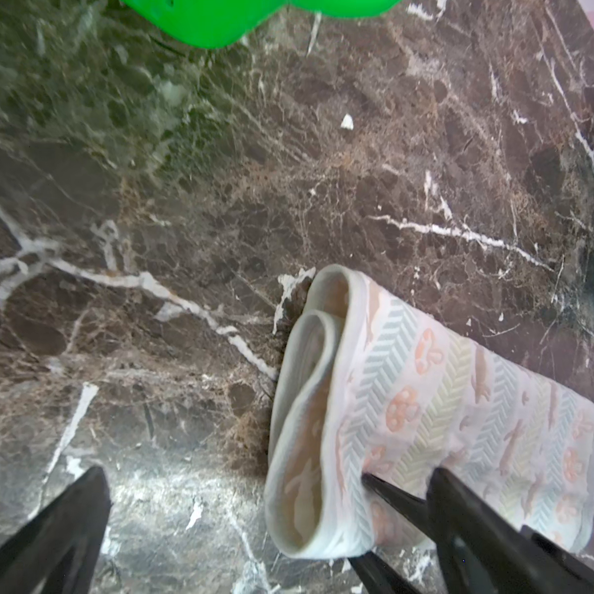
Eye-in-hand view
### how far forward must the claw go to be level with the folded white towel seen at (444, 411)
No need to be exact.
4 inches

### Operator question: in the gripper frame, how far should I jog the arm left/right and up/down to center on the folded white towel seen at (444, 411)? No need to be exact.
Right: 5 inches; down: 3 inches

